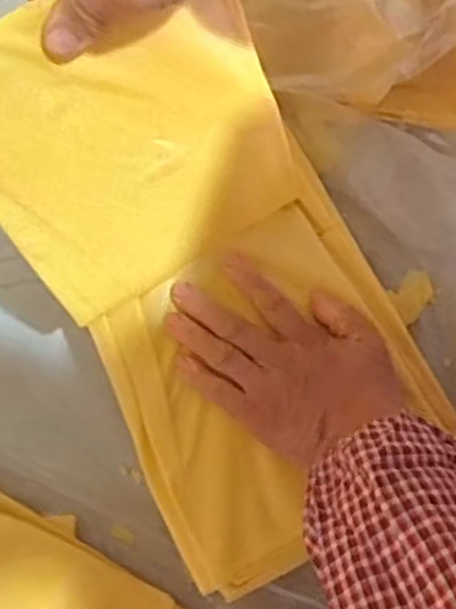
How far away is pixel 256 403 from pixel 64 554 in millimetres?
155

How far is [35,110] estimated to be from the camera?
0.366 metres

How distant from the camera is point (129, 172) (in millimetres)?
409

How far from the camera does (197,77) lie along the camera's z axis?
39.3 cm

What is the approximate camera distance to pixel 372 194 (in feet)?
1.660

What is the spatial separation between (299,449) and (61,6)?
26.4cm

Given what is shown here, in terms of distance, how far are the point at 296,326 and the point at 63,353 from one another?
0.598 ft

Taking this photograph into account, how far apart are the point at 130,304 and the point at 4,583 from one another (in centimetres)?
19.0

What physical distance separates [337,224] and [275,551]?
229mm

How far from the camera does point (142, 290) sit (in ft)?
1.475

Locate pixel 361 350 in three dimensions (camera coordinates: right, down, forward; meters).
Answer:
(0.082, 0.028, 0.408)

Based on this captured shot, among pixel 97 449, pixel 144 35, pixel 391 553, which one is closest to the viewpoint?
pixel 391 553

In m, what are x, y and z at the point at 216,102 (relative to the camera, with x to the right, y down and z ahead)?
(-0.006, -0.118, 0.407)

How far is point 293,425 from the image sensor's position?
0.399m

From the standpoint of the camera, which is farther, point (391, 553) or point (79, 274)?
point (79, 274)

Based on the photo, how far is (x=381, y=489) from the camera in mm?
301

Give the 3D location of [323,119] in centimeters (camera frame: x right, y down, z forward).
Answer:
(7.4, -14.1, 52.3)

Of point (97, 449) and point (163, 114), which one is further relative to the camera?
point (97, 449)

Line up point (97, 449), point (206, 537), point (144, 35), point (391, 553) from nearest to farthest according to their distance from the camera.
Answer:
point (391, 553)
point (144, 35)
point (206, 537)
point (97, 449)

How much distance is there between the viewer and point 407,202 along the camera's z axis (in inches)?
19.46

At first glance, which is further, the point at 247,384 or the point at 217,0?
the point at 247,384

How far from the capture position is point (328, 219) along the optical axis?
48.6 cm

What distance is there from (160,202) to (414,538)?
251mm
